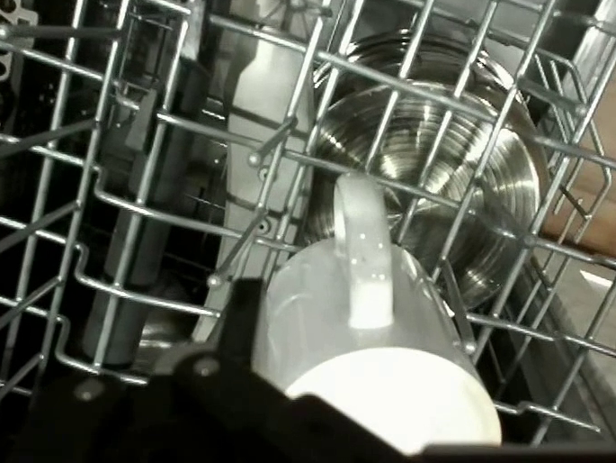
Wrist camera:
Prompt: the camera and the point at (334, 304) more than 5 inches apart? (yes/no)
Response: yes

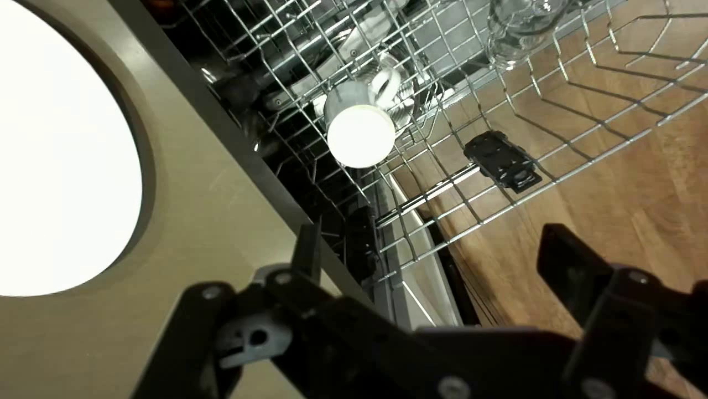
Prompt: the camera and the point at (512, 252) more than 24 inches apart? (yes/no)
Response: yes

